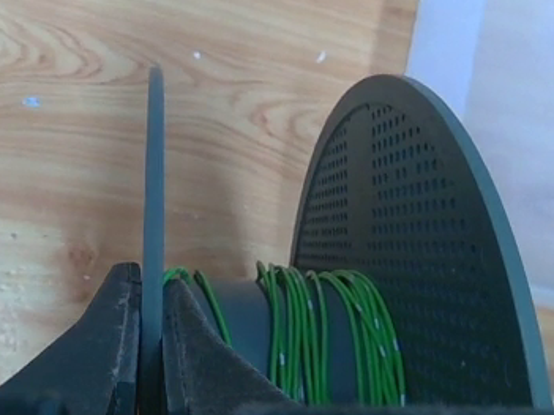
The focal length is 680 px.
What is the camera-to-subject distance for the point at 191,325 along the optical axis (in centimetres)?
11.0

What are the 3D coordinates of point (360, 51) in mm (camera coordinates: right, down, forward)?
(41, -80, 362)

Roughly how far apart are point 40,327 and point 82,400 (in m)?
0.236

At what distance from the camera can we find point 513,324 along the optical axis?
0.134 m

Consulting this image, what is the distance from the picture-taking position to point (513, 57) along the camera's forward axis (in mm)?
392

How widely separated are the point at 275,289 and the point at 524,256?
0.241m

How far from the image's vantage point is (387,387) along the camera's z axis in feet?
0.549

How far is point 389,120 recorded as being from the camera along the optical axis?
18.7 cm

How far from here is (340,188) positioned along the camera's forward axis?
0.218 m

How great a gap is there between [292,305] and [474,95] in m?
0.243

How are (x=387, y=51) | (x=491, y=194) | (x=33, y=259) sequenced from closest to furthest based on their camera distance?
(x=491, y=194)
(x=33, y=259)
(x=387, y=51)

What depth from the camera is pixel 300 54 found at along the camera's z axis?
13.80 inches

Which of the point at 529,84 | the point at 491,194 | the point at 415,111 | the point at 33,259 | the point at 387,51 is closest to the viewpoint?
the point at 491,194

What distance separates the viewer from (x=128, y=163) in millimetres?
316

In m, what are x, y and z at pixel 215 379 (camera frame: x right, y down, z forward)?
(-0.008, 0.022, 0.089)

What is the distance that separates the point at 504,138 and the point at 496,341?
10.50 inches

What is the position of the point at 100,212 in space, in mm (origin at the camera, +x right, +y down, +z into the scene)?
(-83, 2, 309)

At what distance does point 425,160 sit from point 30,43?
21.1cm

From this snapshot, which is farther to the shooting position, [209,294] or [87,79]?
[87,79]

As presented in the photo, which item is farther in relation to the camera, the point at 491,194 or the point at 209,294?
the point at 209,294

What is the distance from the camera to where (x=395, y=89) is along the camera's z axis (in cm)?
18.4

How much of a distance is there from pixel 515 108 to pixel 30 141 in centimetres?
25.5

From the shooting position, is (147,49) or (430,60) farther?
(430,60)
